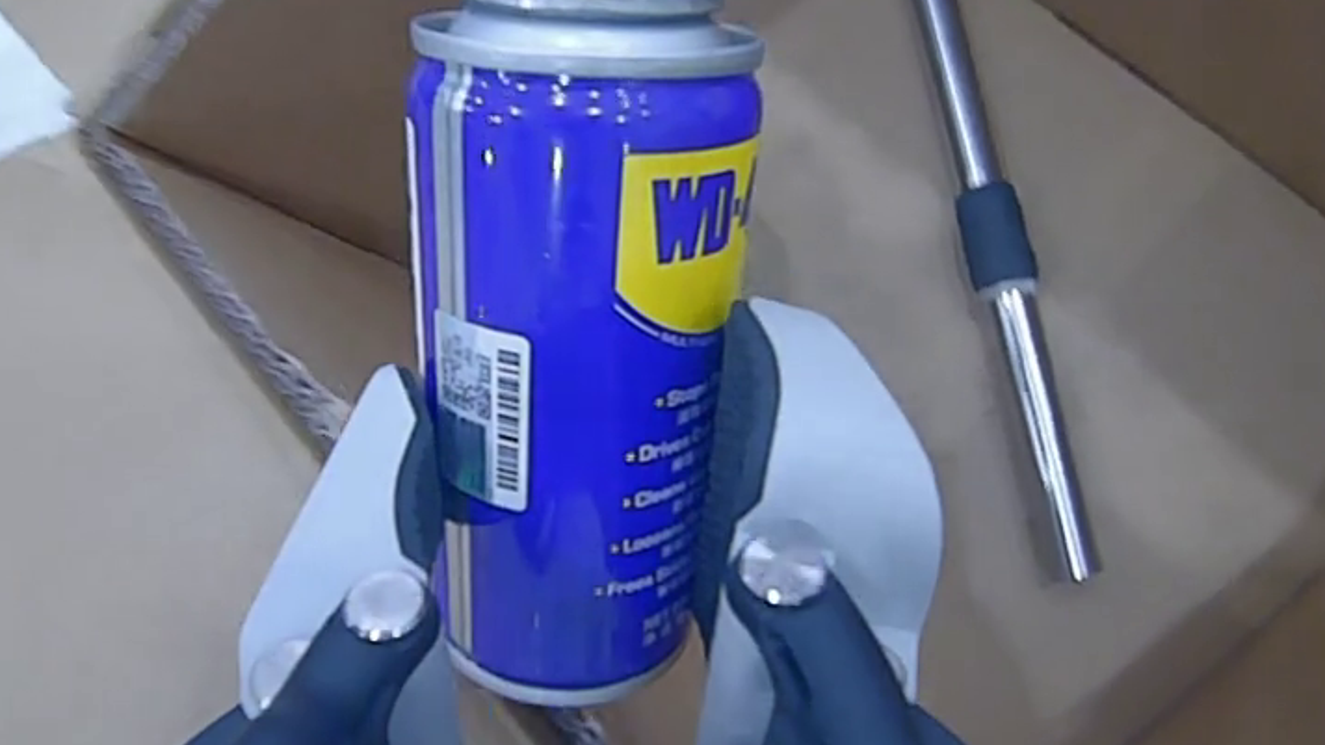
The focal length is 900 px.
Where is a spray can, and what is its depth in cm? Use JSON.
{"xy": [584, 110], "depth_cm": 9.2}
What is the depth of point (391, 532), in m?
0.095
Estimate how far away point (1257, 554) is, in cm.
26.2
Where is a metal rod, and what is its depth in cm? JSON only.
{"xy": [997, 248], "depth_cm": 27.9}
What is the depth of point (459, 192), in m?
0.099
